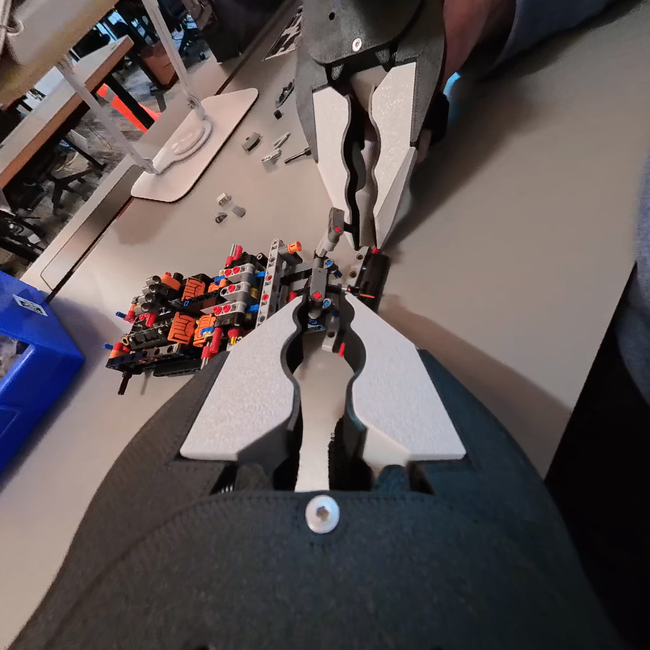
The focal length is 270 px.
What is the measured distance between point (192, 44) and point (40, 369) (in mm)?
5071

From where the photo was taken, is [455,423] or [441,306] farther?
[441,306]

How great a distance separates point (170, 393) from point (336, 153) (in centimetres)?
23.1

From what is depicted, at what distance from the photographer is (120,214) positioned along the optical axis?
17.45 inches

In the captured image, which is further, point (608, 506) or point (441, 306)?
point (441, 306)

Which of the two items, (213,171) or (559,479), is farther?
(213,171)

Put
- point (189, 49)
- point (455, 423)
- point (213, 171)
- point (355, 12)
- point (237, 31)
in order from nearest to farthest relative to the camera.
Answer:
1. point (455, 423)
2. point (355, 12)
3. point (213, 171)
4. point (237, 31)
5. point (189, 49)

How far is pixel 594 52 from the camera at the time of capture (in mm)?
205

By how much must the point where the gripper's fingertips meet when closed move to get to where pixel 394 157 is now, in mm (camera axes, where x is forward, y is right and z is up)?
(18, 43, 88)

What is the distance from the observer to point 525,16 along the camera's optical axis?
19.2 centimetres

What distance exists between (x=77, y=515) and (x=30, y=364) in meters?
0.146

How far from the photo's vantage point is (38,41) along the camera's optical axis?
0.254 m

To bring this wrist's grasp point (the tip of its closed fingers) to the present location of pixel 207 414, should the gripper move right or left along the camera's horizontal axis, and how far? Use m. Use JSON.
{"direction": "left", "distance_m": 0.031}

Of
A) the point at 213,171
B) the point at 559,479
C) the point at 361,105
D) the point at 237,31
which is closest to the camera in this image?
the point at 559,479

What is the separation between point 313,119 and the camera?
184 millimetres

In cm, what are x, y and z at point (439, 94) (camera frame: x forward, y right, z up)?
(17.6, 7.4, 14.9)

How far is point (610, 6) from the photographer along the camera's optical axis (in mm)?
216

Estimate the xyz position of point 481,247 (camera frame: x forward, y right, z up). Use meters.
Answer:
(0.179, 0.103, 0.051)

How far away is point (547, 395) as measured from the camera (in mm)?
135

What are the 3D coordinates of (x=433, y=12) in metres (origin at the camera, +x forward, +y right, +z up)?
(0.142, 0.057, 0.162)

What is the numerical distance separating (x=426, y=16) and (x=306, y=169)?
16.5 cm

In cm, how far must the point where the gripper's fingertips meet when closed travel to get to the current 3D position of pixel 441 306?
7.7

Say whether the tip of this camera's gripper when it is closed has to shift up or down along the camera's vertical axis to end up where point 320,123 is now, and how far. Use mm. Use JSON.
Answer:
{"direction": "up", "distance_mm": 119}

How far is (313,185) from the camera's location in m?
0.274

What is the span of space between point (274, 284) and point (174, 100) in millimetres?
646

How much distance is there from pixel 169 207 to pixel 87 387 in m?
0.250

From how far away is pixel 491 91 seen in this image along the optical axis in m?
0.230
